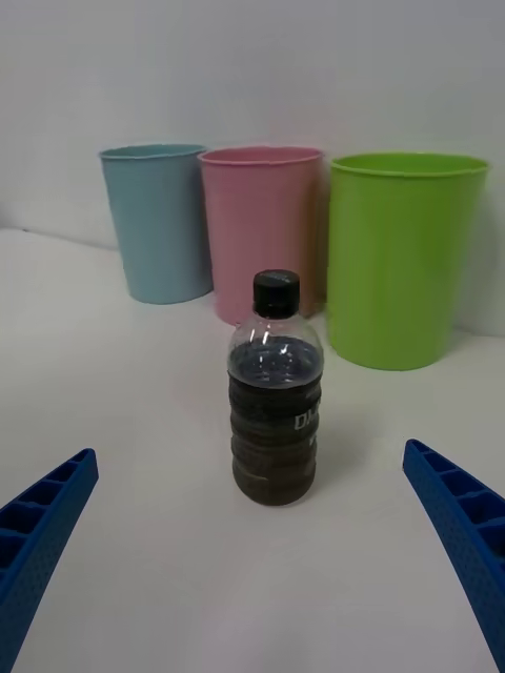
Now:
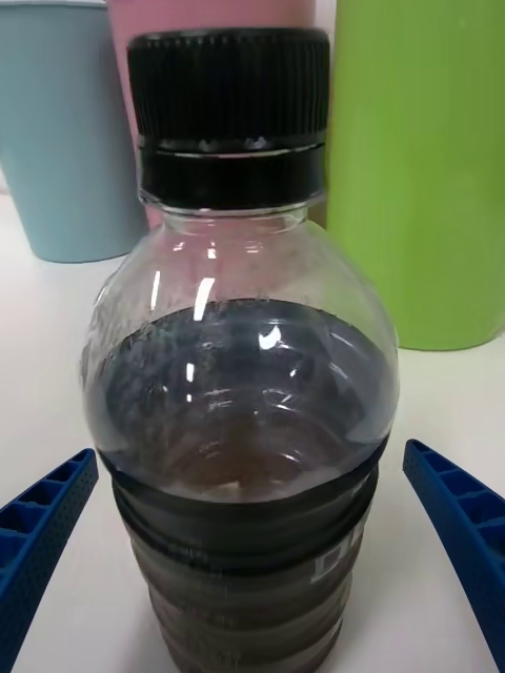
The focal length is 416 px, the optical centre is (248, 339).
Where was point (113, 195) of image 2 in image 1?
[190, 260]
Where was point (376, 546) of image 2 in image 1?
[335, 458]
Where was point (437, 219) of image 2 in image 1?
[385, 294]
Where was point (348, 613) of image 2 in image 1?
[318, 481]
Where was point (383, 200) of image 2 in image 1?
[356, 282]
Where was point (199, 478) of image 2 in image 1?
[264, 385]
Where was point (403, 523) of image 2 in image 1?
[351, 450]
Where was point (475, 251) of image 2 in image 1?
[407, 313]
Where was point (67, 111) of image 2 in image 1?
[168, 211]
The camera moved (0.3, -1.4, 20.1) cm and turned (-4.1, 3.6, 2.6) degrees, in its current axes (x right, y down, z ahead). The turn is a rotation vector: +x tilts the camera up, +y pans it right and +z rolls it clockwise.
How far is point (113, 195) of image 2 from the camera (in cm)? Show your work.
Same point in image 1: (190, 260)
Lens distortion: small
With the camera's turn undone = (190, 260) rotated by (4.1, -3.6, -2.6) degrees = (158, 231)
Parallax in x = 158 - 113 = 45 px
Pixels from centre = 158 - 248 = -90 px
Depth = (focal length · move right - pixels from centre · move ahead) / parallax = (416 · 0.3 - (-90) · 20.1) / 45 = (124.8 - (-1809)) / 45 = 1933.8 / 45 = 43.0 cm
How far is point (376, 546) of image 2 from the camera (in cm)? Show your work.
Same point in image 1: (335, 458)
Lens distortion: small
With the camera's turn undone = (335, 458) rotated by (4.1, -3.6, -2.6) degrees = (311, 422)
Parallax in y = 422 - 546 = -124 px
Pixels from centre = 422 - 339 = 83 px
Depth = (focal length · move down - pixels from centre · move ahead) / parallax = (416 · (-1.4) - 83 · 20.1) / (-124) = (-582.4 - 1668.3) / (-124) = -2250.7 / (-124) = 18.2 cm
